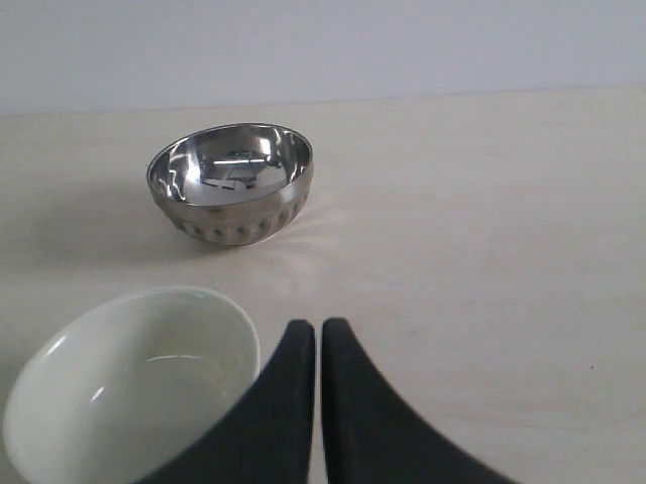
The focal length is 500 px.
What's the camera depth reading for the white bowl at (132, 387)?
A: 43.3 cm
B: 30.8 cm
B
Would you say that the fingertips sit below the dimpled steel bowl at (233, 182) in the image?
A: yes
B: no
A
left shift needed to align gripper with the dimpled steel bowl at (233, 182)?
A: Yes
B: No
A
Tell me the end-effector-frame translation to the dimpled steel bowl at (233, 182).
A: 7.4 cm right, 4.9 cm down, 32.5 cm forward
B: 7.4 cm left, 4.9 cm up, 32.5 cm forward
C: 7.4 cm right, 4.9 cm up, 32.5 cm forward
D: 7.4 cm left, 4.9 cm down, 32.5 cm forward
D
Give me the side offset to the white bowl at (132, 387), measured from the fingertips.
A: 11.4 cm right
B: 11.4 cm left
B
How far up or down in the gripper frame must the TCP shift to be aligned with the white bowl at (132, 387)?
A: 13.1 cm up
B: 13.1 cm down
B
